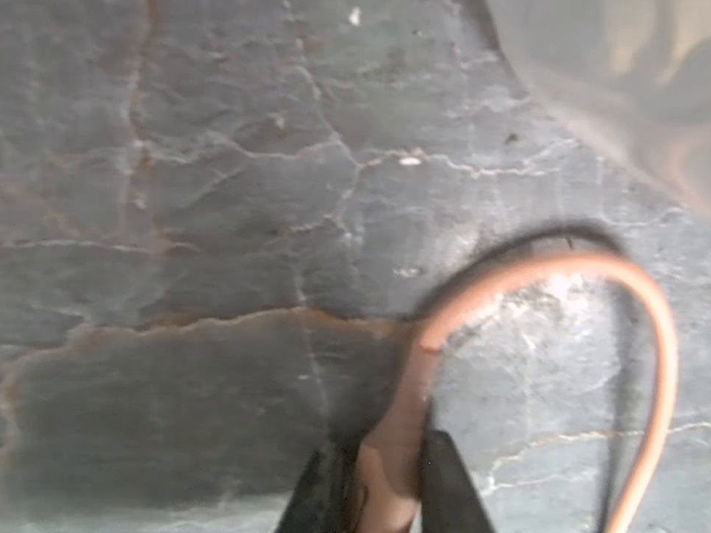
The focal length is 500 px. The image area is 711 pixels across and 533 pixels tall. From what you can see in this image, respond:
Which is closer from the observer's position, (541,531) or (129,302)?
(129,302)

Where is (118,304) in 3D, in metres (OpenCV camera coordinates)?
(-0.038, 0.005, 0.084)

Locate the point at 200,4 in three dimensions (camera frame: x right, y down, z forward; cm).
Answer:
(-2.1, -3.4, 6.5)

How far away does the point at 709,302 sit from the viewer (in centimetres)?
9.5

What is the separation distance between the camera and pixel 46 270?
3.16 inches

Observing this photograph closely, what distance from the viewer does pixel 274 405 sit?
0.096 m

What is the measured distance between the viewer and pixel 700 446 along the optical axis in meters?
0.112

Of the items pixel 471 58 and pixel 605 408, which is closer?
pixel 471 58

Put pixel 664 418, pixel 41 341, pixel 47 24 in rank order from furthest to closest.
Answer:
pixel 664 418 → pixel 41 341 → pixel 47 24

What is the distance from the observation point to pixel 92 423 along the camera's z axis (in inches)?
3.69

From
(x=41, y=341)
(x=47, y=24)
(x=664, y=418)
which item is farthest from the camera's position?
(x=664, y=418)

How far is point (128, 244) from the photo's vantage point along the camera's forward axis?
0.080 meters

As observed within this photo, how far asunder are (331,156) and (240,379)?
0.041 meters

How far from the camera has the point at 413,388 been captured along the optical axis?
0.312 ft

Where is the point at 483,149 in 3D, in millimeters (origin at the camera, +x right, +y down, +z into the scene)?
(21, -18, 78)

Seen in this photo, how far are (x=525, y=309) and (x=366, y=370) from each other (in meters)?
0.031

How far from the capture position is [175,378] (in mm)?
91

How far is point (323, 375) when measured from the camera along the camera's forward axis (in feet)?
0.308

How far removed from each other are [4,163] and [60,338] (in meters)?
0.028

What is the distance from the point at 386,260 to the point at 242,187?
2.6 centimetres

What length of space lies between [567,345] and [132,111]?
8.5cm

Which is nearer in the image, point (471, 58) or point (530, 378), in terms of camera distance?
point (471, 58)

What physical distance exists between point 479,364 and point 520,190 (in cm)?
3.3
